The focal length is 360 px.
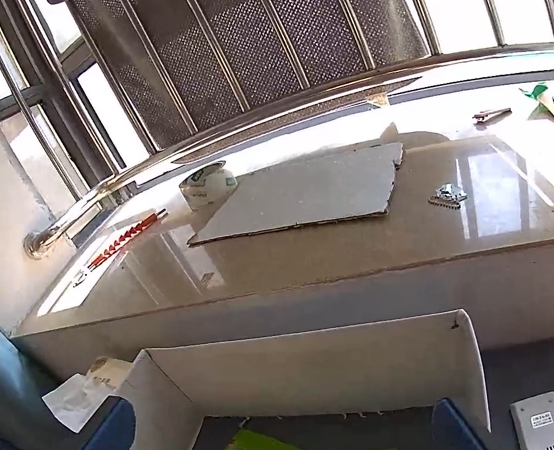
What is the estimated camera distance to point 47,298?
24.14 inches

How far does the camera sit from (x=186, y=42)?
0.648m

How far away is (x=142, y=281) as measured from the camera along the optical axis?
18.20 inches

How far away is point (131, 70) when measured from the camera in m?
0.704

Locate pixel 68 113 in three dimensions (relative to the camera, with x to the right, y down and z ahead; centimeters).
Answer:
(-57.4, -34.1, 86.0)

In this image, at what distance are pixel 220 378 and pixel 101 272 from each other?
1.213 feet

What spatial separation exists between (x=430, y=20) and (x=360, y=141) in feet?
0.893

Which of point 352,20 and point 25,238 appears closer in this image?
point 352,20

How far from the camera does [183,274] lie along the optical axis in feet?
1.386

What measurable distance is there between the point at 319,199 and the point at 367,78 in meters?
0.315

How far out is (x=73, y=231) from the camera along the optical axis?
2.679ft

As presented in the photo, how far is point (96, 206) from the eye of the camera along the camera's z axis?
949mm

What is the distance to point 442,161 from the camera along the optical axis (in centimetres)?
41.2

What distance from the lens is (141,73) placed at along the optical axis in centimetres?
70.5

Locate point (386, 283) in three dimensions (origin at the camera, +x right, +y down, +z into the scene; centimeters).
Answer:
(9.0, 4.6, 28.5)

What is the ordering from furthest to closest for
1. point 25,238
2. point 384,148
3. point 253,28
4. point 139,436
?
1. point 25,238
2. point 253,28
3. point 384,148
4. point 139,436

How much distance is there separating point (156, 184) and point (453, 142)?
768 millimetres

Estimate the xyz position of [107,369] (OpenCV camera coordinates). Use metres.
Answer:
(-0.210, 0.169, 0.380)

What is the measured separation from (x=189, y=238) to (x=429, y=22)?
55.0 cm

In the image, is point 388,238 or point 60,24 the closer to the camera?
point 388,238

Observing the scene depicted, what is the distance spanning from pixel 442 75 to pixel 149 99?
0.598 m

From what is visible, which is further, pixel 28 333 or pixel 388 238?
pixel 28 333

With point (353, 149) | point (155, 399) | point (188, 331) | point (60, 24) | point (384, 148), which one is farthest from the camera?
point (60, 24)
